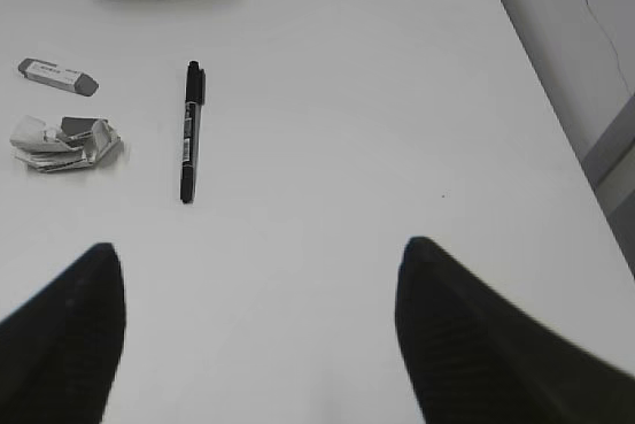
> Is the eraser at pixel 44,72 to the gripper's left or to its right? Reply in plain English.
Measured against the claw, the eraser at pixel 44,72 lies left.
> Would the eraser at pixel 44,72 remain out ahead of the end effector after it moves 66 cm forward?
no
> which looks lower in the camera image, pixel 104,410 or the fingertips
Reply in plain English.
In the camera image, pixel 104,410 appears lower than the fingertips.
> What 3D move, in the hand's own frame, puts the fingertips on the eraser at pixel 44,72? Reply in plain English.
The hand-frame displacement from the fingertips to the eraser at pixel 44,72 is 17.0 cm left, 4.6 cm down and 35.2 cm forward.
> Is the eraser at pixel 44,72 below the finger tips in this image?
No.
